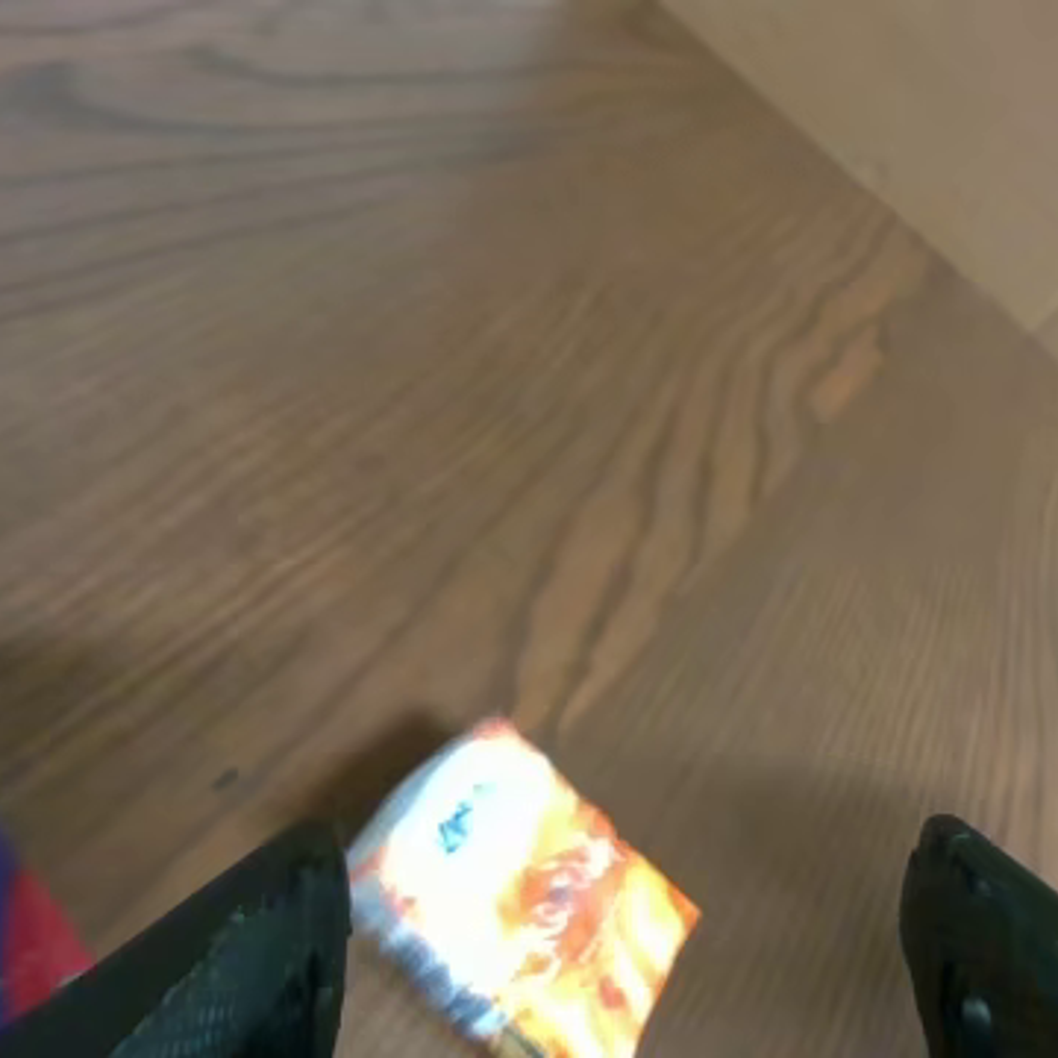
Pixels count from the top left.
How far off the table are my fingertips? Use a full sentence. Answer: To bring its tips level with the table, the hand must descend 0.143 m.
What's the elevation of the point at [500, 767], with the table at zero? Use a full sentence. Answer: Relative to the table, the height of the point at [500, 767] is 0.033 m.
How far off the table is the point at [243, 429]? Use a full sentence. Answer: Measured up from the table, the point at [243, 429] is at 0.000 m.
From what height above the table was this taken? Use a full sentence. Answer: The camera is 0.225 m above the table.
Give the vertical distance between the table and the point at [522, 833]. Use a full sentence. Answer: The point at [522, 833] is 0.033 m above the table.
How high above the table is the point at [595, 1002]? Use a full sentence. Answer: The point at [595, 1002] is 0.031 m above the table.
